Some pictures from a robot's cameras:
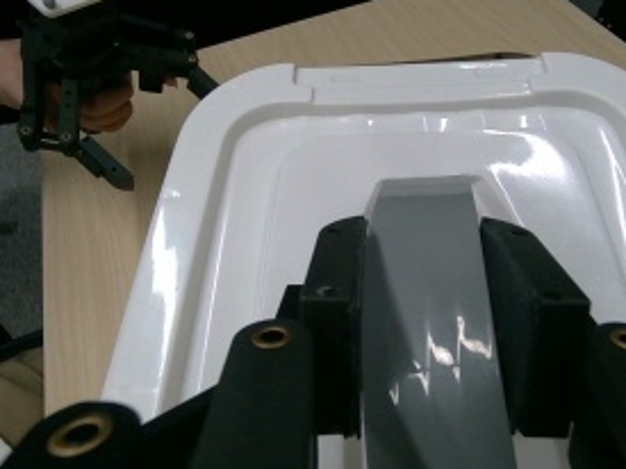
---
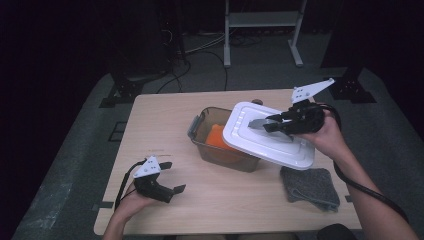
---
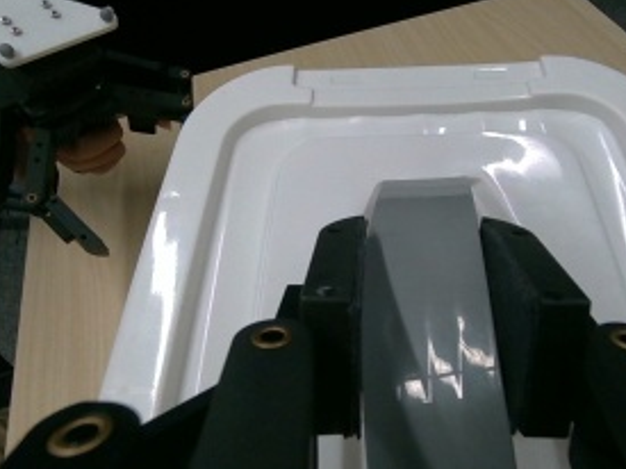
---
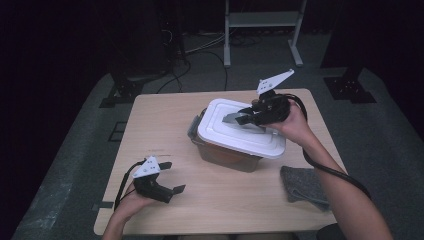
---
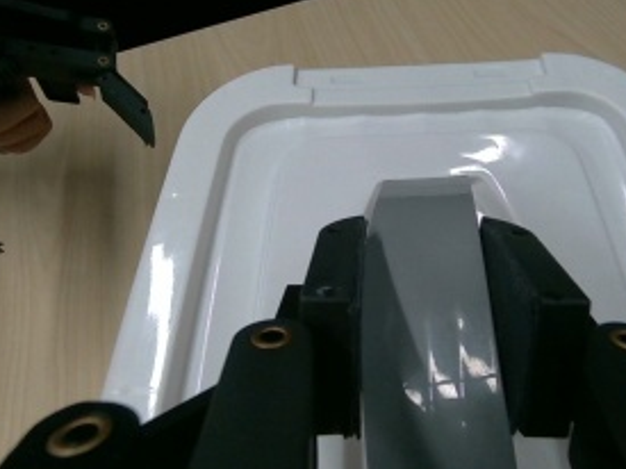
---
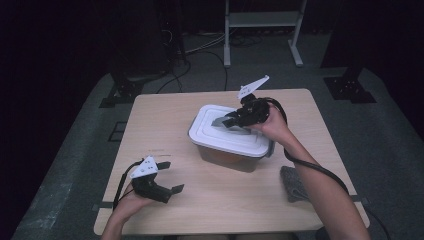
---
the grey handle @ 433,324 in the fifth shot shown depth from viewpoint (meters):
0.080
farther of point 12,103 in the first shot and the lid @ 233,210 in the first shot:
point 12,103 in the first shot
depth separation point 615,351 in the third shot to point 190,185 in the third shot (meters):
0.097
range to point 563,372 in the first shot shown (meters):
0.068
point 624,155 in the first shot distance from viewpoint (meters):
0.155
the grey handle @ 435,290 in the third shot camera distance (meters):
0.083
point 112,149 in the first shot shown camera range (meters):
0.504
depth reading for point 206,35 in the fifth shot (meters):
0.470
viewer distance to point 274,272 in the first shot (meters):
0.152
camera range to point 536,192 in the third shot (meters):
0.157
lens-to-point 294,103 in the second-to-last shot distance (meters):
0.177
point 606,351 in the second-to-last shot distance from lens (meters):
0.063
